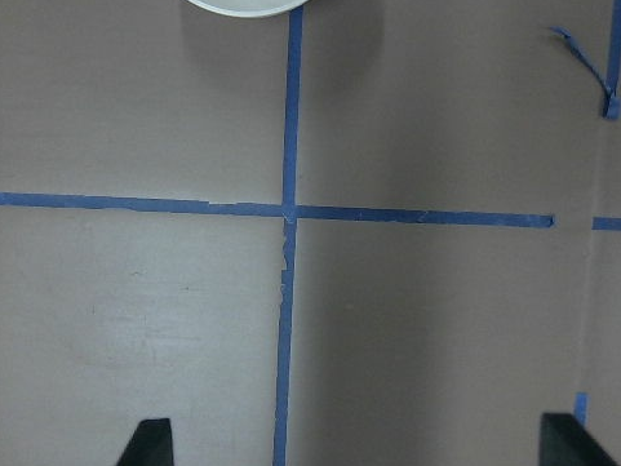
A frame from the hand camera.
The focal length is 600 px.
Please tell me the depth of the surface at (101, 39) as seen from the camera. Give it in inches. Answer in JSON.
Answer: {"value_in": 17.7}
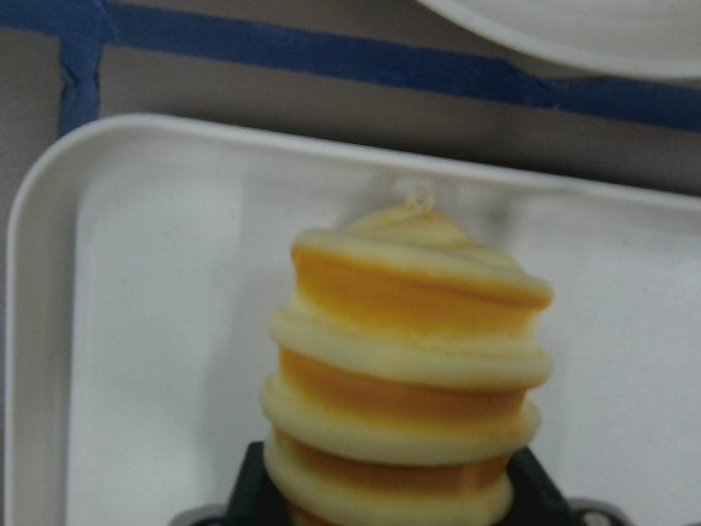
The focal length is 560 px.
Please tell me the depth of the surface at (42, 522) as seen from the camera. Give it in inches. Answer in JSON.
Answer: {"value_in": 6.2}
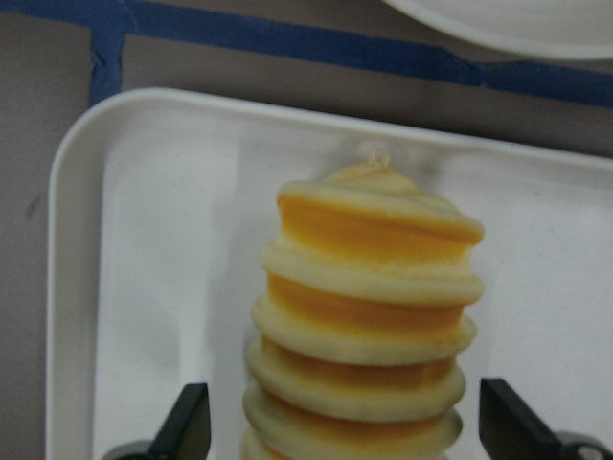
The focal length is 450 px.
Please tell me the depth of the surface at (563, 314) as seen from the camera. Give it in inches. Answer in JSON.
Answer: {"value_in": 6.1}
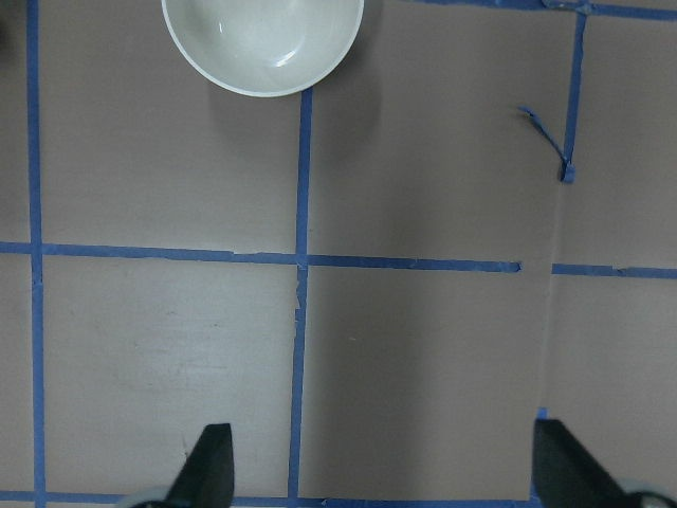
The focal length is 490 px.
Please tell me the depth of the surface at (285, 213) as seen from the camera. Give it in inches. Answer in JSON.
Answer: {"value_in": 17.7}
